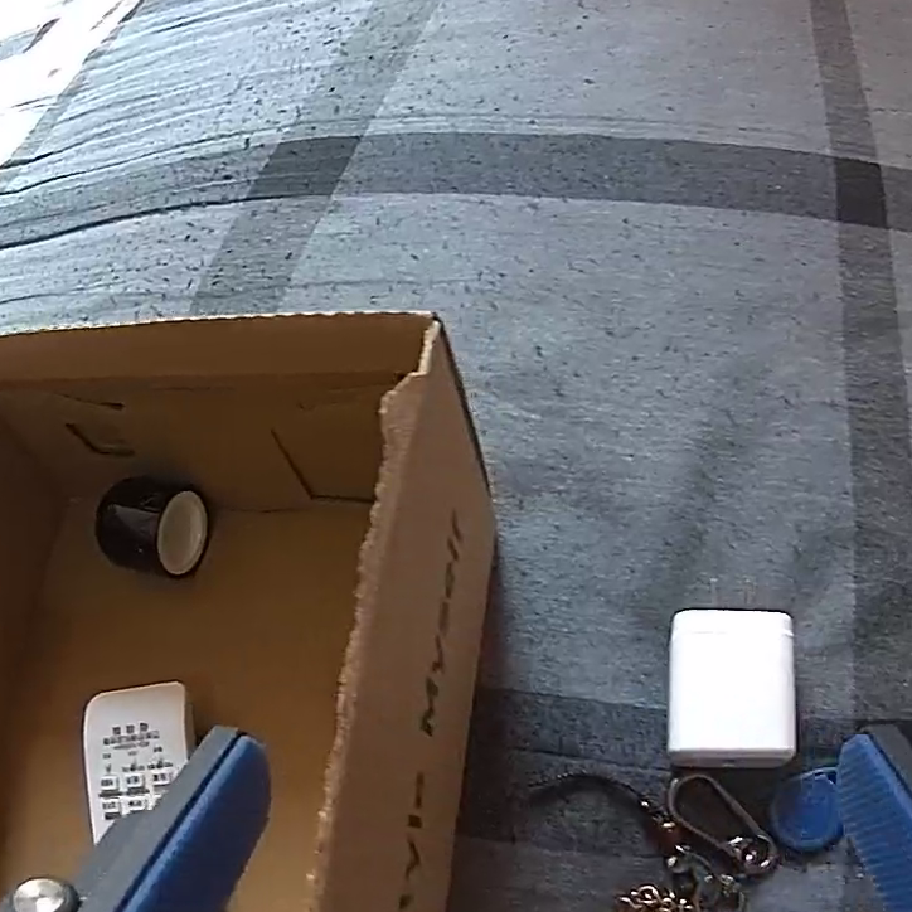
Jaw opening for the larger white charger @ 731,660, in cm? about 4.2 centimetres
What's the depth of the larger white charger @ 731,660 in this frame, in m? about 0.249 metres
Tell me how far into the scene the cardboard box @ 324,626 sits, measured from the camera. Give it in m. about 0.282 metres
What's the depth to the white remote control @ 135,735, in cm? about 24.2 centimetres
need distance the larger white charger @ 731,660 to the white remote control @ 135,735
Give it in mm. about 212 millimetres
